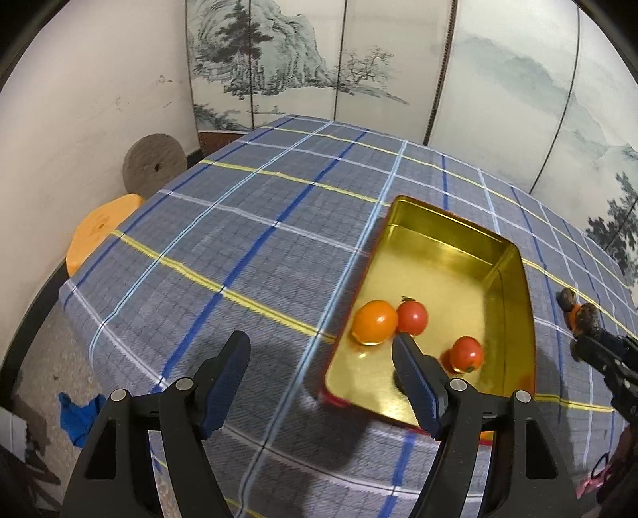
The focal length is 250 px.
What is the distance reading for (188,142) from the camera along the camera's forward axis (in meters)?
1.381

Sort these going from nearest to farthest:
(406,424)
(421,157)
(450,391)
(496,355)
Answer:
(450,391) < (406,424) < (496,355) < (421,157)

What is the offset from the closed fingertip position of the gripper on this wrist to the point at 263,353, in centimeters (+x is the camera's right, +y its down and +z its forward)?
(-4.6, 3.5, 6.0)

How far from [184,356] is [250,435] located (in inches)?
3.47

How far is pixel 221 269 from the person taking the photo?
0.243 meters

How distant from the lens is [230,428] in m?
0.147

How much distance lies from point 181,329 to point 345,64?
1.159 meters

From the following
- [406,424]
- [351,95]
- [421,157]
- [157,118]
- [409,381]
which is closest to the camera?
[409,381]

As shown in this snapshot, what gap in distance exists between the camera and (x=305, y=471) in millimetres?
131

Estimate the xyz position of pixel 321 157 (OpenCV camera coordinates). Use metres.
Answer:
(0.004, -0.209, 0.422)

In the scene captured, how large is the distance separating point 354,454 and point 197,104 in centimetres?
181.8

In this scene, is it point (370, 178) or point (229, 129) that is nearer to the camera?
point (370, 178)

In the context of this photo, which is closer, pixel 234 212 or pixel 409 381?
pixel 409 381

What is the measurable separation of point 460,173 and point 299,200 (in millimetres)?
379

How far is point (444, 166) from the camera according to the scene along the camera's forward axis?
0.459 meters

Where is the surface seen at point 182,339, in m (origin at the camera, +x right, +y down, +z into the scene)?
(-0.124, 0.063, 0.189)

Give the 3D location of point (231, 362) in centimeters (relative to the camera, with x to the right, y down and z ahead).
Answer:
(-3.5, 3.7, 8.7)

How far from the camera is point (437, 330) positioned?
21.1 centimetres

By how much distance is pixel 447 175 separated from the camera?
1.411ft

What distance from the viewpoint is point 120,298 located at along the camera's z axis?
0.206 meters

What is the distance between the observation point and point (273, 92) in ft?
3.358

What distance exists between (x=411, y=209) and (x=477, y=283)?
121mm

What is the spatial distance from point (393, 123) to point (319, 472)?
1062 millimetres

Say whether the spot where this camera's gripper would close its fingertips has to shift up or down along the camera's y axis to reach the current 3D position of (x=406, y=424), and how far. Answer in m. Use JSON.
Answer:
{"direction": "down", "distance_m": 0.058}

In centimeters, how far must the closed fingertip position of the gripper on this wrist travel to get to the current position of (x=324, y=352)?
7.3

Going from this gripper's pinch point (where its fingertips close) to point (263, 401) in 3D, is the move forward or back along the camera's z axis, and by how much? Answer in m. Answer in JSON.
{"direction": "forward", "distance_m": 0.034}
